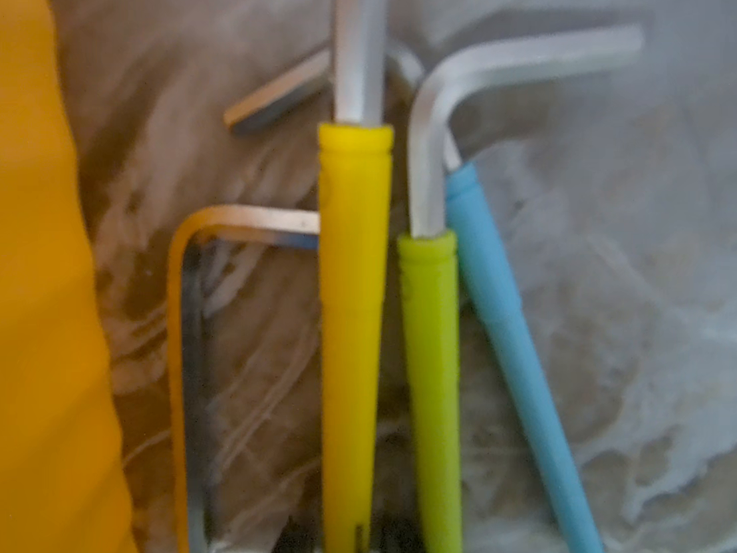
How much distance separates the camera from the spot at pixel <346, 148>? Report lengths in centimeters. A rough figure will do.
About 6 centimeters.
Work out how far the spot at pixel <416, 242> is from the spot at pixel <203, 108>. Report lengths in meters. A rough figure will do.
About 0.04 meters.
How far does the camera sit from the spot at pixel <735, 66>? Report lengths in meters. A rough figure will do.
About 0.06 meters.
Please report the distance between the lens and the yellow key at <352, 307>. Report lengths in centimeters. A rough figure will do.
About 6 centimeters.
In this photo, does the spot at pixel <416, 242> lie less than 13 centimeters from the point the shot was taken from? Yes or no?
Yes.
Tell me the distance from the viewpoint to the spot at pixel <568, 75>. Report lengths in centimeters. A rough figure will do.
About 7 centimeters.
